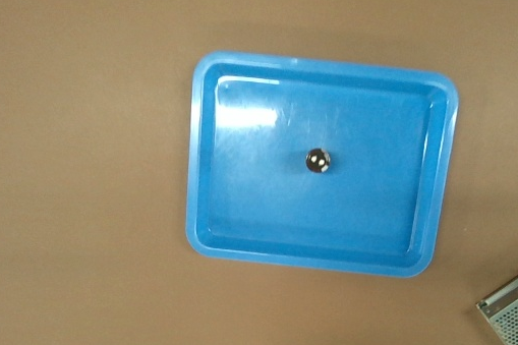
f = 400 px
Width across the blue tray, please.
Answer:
About 0.331 m
